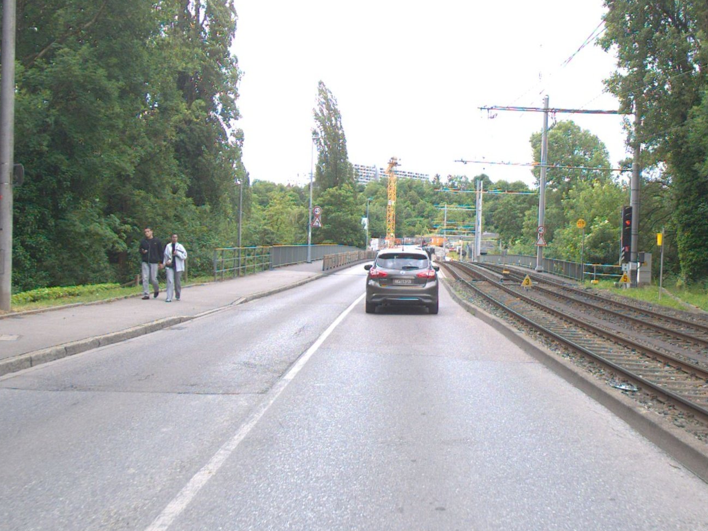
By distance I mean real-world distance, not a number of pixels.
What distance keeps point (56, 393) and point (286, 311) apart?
11884 millimetres

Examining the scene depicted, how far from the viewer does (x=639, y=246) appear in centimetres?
4464

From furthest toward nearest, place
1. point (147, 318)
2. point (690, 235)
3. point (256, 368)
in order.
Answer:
point (690, 235)
point (147, 318)
point (256, 368)

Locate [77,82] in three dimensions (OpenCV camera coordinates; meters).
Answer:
(-7.99, -5.06, 26.08)

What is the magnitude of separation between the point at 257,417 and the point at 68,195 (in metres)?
20.8

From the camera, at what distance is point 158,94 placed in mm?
35198

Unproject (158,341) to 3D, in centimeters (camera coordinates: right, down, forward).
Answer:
(-322, 119, 1481)

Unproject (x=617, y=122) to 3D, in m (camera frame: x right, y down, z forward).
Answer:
(11.91, -6.15, 38.89)

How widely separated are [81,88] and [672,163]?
24.7m

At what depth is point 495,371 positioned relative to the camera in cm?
1127

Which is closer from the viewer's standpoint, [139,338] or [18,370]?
[18,370]

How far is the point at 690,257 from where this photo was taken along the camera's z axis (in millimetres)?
36753

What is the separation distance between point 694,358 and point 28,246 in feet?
65.4

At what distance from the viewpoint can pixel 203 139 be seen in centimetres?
4429

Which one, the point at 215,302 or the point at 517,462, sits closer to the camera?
the point at 517,462

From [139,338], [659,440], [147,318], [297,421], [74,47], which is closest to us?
[659,440]

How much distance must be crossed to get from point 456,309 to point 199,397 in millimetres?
13648

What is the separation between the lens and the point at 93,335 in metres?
14.0

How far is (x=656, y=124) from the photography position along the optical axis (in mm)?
37184

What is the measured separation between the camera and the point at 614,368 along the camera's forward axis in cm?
1359

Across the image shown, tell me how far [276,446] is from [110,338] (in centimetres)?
785

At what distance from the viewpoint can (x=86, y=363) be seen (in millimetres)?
11843
